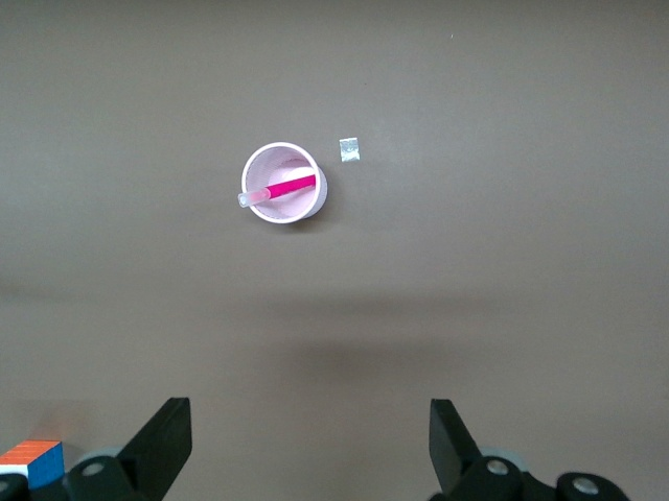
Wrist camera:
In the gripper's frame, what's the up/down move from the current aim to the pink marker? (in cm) Up by 9.9 cm
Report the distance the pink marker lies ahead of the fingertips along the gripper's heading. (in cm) 29.4 cm
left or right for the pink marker Left
